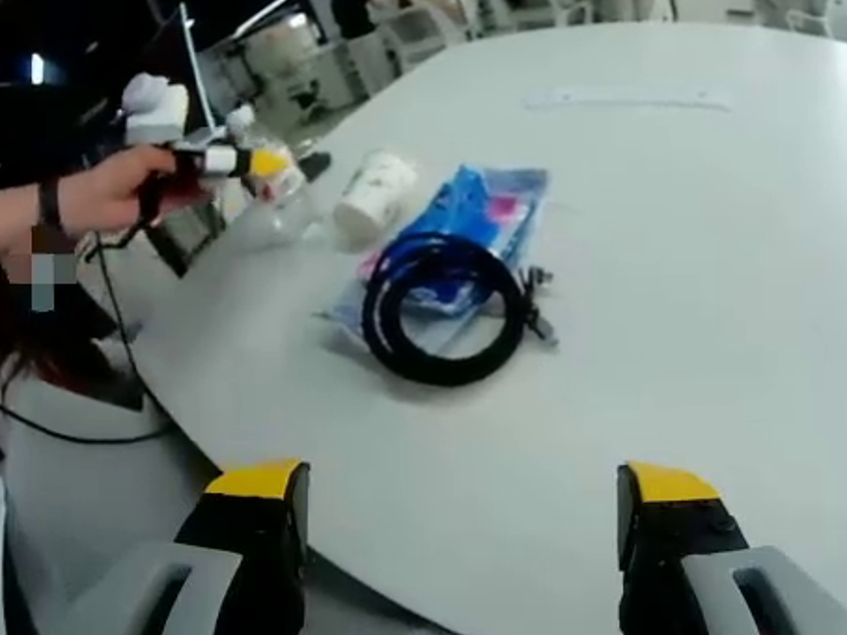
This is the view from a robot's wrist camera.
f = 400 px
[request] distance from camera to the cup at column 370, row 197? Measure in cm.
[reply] around 37.6 cm
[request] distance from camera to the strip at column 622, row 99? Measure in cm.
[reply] around 46.9 cm
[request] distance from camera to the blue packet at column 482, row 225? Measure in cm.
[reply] around 32.3 cm
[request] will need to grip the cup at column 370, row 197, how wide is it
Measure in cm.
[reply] around 6.0 cm
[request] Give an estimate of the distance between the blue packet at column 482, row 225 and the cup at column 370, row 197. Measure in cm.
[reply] around 12.2 cm
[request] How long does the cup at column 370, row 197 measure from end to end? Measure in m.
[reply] around 0.104 m
